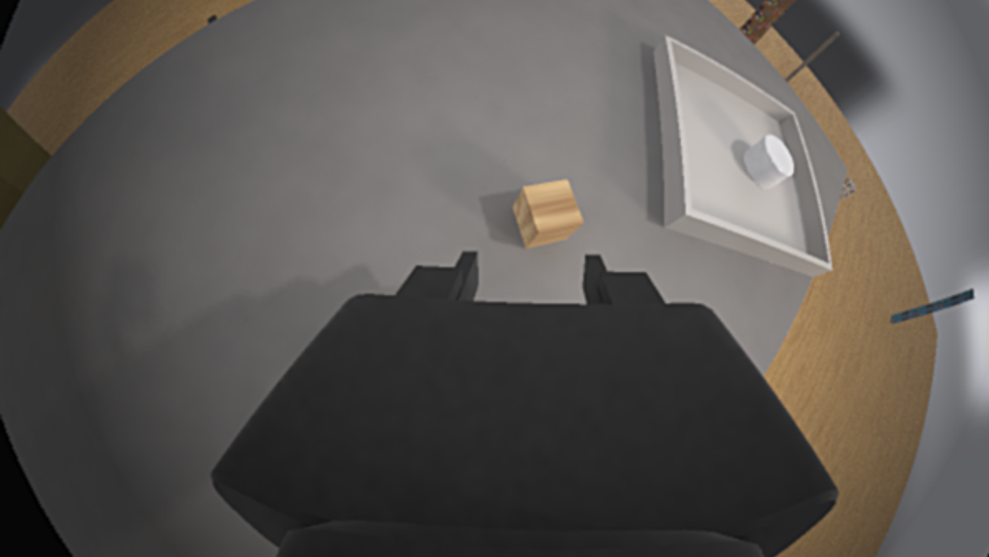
How much should the end effector move right or left, up or down, and forward or back to get to the tray seen at [723, 169] in inches? Roughly is fine.
7 inches to the right, 1 inch up and 7 inches forward.

How far should you strafe to line up with the cylinder seen at [767, 161] in inches? Roughly is fine.
Close to 9 inches to the right.

How far must the end effector move forward until its tips are level with the cylinder seen at [767, 161] in inches? Roughly is fine.
Looks like 7 inches.

how far from the cube seen at [547, 213] are the gripper tips right now
Use inches. Roughly is fine.
About 3 inches straight-line.

Okay so which is closer to the fingers, the surface at [636, 42] or the surface at [299, 136]?
The surface at [299, 136] sits closer.

What's the distance from the claw tips to the surface at [540, 65] in inches? Roughly is fine.
9 inches in a straight line.

